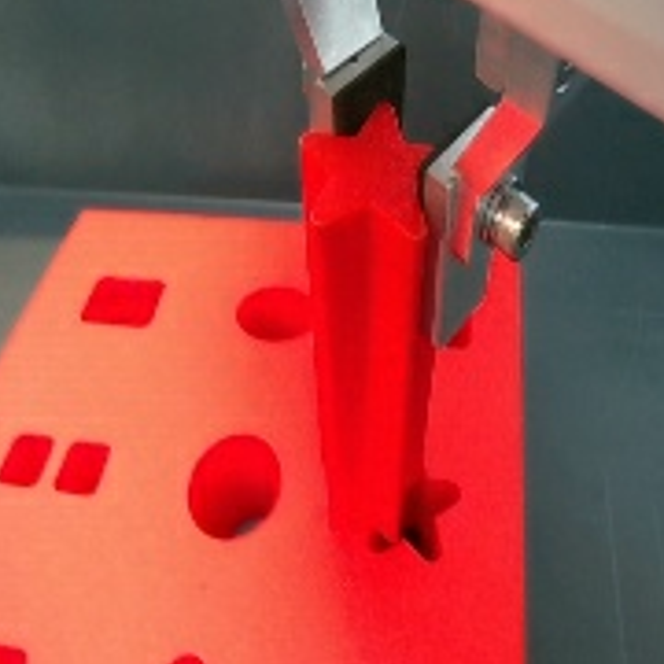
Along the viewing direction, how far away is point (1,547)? 21.3 centimetres.
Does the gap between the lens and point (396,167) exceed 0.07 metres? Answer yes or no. Yes.
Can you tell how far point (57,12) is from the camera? 35.5 centimetres.
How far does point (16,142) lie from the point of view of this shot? 40.3 centimetres.
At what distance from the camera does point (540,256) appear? 33.9 centimetres.
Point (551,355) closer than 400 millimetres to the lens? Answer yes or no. Yes.
